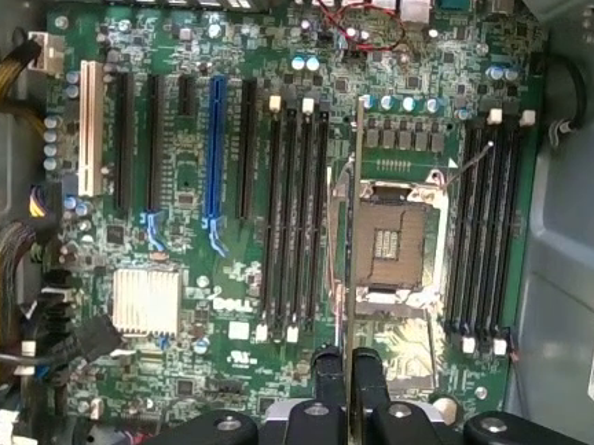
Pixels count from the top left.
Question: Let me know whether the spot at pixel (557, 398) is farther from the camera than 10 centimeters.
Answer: yes

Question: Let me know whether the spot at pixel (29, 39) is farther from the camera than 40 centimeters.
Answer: no

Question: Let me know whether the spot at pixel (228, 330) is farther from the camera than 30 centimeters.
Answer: yes

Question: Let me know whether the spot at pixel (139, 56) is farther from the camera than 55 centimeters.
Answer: no

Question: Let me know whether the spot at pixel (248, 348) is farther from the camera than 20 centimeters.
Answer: yes

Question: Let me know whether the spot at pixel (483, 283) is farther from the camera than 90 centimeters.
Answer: no

